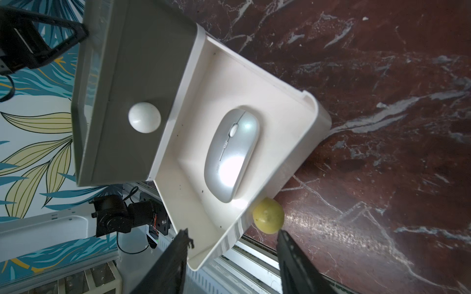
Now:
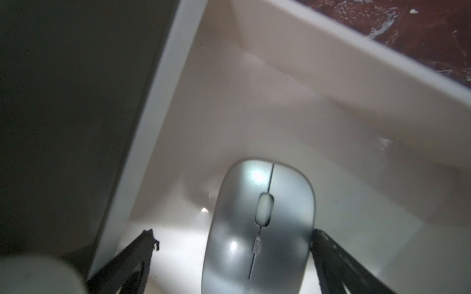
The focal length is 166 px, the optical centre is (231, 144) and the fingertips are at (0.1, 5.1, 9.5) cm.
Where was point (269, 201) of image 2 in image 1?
[236, 126]
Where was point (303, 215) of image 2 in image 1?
[250, 129]
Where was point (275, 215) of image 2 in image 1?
[238, 131]
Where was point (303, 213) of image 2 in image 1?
[250, 128]
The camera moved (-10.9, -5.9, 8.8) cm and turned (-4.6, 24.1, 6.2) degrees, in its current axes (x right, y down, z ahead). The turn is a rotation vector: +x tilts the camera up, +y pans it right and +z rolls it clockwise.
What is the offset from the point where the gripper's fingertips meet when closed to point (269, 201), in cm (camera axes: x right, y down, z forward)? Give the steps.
Match in image 1: (236, 126)
Lens distortion: small
Corrected for the turn = (236, 126) rotated by (4.6, -24.1, -6.2) degrees = (159, 114)
Parallax in x = 159 - 269 = -110 px
Pixels from centre = 159 - 231 = -72 px
Depth = (focal length * move right - pixels from centre * move ahead) / parallax = (166 * (-10.9) - (-72) * 8.8) / (-110) = (-1809.4 - (-633.6)) / (-110) = -1175.8 / (-110) = 10.7 cm
Right of the camera ~ 2.5 cm
Down from the camera ~ 3.4 cm
From the fingertips = (right, down, depth) - fingertips = (2.5, 3.4, 10.7) - (0.1, 5.1, 9.5) = (2.4, -1.7, 1.2) cm
Would the fingertips close on that exact spot? no
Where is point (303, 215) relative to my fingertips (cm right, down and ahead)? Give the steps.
Match in image 1: (250, 129)
Lens distortion: small
Corrected for the turn = (250, 129) rotated by (4.6, -24.1, -6.2) degrees = (176, 116)
Parallax in x = 176 - 303 = -127 px
Pixels from centre = 176 - 231 = -55 px
Depth = (focal length * move right - pixels from centre * move ahead) / parallax = (166 * (-10.9) - (-55) * 8.8) / (-127) = (-1809.4 - (-484)) / (-127) = -1325.4 / (-127) = 10.4 cm
Right of the camera ~ 4.6 cm
Down from the camera ~ 4.2 cm
From the fingertips = (right, down, depth) - fingertips = (4.6, 4.2, 10.4) - (0.1, 5.1, 9.5) = (4.5, -0.9, 0.9) cm
Would the fingertips close on that exact spot? maybe
